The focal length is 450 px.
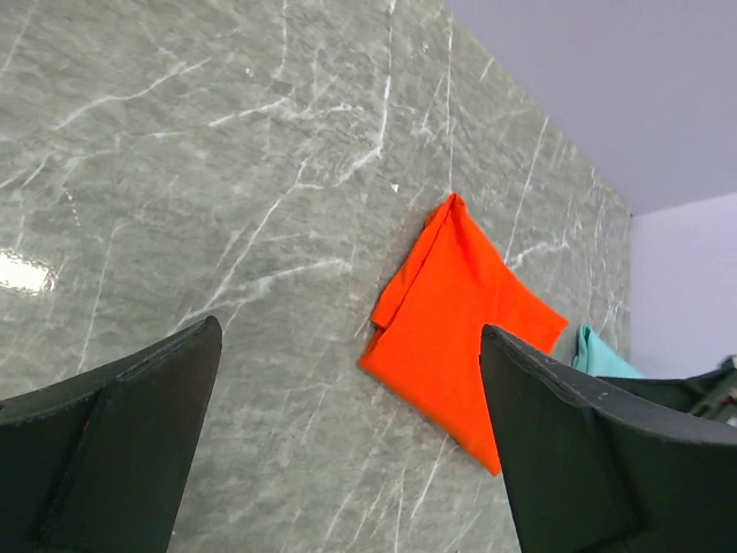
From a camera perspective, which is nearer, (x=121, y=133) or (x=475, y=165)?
(x=121, y=133)

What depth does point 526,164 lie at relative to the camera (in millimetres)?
656

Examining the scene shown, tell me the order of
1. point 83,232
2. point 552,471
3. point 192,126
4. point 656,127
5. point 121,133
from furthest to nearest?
point 656,127, point 192,126, point 121,133, point 83,232, point 552,471

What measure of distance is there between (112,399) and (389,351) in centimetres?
33.4

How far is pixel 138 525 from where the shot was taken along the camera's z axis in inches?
3.88

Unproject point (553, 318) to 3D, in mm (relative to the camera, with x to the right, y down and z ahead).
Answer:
(220, 46, 529)

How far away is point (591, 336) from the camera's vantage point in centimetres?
66.5

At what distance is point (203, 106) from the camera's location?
347 mm

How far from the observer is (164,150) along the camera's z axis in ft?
1.061

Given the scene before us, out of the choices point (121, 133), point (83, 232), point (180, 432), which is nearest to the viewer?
point (180, 432)

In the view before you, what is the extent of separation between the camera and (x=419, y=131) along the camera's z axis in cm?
50.9

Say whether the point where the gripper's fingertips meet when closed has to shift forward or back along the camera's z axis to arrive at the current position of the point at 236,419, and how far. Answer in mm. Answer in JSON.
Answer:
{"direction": "forward", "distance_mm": 182}

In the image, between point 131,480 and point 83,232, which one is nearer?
point 131,480

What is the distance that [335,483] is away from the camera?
0.377m

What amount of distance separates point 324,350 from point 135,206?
0.184 metres

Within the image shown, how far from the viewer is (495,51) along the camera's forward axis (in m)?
0.633

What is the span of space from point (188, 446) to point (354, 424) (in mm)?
287

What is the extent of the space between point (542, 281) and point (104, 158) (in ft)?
1.813

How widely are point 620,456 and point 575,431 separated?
14 millimetres

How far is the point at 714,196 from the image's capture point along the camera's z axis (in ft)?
2.705

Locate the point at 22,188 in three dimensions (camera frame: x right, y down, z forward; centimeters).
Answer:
(-20.6, -5.4, 26.6)

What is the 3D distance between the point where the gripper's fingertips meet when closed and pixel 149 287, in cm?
21.1

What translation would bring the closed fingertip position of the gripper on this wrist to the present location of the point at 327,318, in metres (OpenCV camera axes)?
(-0.028, 0.016, 0.245)

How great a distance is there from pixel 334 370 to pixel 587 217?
582mm

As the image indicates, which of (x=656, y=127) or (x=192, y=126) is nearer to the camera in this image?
(x=192, y=126)

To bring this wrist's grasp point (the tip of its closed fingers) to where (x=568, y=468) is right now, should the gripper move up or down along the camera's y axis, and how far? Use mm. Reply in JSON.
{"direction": "down", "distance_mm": 18}

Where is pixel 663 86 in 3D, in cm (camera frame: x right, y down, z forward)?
(42.4, -27.5, 63.6)
